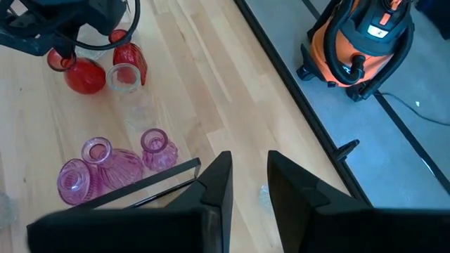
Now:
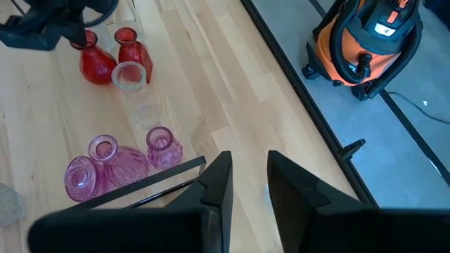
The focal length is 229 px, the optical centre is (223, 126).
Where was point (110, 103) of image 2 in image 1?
[104, 105]
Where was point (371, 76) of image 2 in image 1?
[365, 78]
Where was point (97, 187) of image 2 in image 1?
[91, 190]
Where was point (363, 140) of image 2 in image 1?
[357, 141]
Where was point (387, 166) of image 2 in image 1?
[381, 166]
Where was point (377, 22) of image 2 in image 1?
[370, 24]
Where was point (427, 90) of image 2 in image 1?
[419, 91]
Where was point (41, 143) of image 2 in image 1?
[34, 146]
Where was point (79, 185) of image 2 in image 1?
[73, 188]
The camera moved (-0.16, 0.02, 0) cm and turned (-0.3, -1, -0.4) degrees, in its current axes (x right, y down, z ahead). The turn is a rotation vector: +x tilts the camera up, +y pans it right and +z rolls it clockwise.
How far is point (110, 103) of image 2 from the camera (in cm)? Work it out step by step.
In image 1: (104, 105)
Lens distortion: small
Corrected for the turn = (104, 105) rotated by (0.3, 1, 0.4) degrees = (109, 103)
Parallax in x = 109 - 110 = -1 px, too small to triangulate
Depth ≈ 45.3 cm
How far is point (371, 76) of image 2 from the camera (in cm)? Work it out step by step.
In image 1: (365, 78)
Lens distortion: small
Corrected for the turn = (365, 78) rotated by (0.3, 1, 0.4) degrees = (371, 77)
Parallax in y = 77 - 76 = 1 px, too small to triangulate
Depth ≈ 133.4 cm
